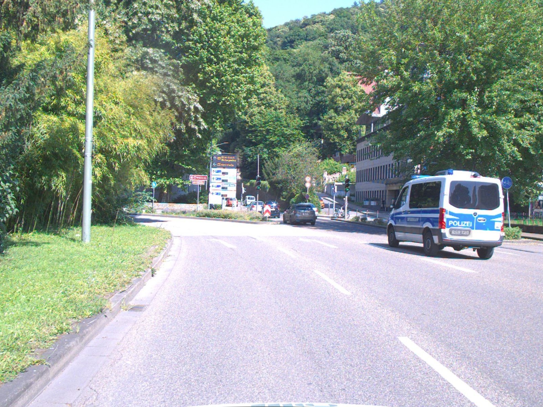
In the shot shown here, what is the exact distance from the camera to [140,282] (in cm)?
910

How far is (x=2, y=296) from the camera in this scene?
23.1 ft

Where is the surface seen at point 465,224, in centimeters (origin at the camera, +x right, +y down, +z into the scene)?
(529, 56, 1504)

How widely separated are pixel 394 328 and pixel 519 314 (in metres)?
2.07

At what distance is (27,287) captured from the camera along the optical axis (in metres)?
7.72

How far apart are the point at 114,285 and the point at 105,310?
79.2 inches

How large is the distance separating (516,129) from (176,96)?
18.6 metres

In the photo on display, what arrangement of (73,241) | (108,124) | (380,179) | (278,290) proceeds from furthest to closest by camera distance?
(380,179), (108,124), (73,241), (278,290)

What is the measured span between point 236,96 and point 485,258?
47173mm

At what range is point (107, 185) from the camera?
22609mm

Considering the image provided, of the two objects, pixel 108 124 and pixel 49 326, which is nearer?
pixel 49 326

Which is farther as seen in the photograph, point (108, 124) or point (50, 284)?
point (108, 124)

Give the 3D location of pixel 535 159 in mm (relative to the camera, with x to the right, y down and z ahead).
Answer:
(13546, -2157, 28304)

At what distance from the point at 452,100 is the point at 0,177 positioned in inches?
850

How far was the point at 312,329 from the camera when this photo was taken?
654 cm

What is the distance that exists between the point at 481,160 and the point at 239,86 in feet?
115

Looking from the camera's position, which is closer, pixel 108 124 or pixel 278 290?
pixel 278 290

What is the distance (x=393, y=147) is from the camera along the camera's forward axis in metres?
30.6

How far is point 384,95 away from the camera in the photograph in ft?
108

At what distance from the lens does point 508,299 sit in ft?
28.8

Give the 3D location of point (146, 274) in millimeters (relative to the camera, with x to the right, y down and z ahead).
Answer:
(-2294, 1242, 10068)

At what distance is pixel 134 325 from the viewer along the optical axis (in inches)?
260

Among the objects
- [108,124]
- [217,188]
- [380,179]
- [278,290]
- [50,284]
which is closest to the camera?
[50,284]
